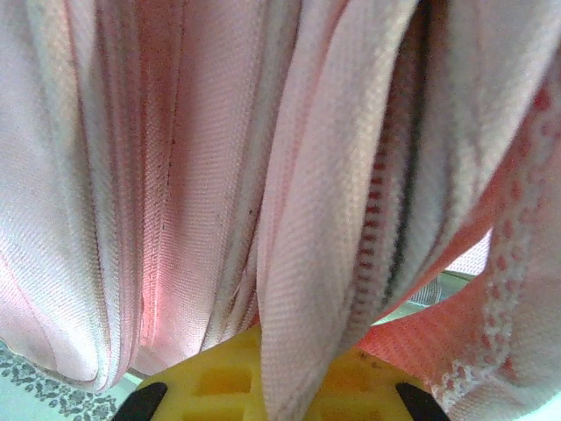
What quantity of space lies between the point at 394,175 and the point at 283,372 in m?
0.041

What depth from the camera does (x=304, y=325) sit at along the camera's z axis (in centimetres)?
6.2

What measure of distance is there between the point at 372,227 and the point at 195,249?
0.056 meters

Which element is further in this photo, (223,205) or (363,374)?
(223,205)

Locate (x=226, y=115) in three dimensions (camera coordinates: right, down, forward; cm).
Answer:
(-1.3, -2.2, 8.0)

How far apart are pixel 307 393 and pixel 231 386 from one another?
0.054ft

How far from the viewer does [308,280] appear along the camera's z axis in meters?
0.061

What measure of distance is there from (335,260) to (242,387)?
1.28 inches

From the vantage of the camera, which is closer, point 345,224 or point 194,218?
point 345,224

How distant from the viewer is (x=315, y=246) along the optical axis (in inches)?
2.36

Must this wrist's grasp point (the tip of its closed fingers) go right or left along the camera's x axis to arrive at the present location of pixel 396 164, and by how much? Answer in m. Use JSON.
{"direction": "right", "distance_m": 0.020}

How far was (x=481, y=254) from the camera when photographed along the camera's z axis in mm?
183

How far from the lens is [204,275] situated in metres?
0.101

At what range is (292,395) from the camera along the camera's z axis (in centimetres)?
6.1

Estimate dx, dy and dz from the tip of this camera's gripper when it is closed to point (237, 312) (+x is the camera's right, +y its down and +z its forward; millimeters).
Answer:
(-14, -5, 9)

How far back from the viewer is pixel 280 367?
63 millimetres

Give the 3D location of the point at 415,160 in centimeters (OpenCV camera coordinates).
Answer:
(2.5, -0.9, 6.3)

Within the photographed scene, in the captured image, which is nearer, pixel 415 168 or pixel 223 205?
pixel 415 168

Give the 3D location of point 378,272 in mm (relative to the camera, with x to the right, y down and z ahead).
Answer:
(18, 12, 64)

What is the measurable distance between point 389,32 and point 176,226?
76 millimetres

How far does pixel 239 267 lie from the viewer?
0.095m

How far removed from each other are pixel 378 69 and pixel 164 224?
0.077 m

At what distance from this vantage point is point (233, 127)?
0.263 ft

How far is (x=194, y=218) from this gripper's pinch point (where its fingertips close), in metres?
0.042
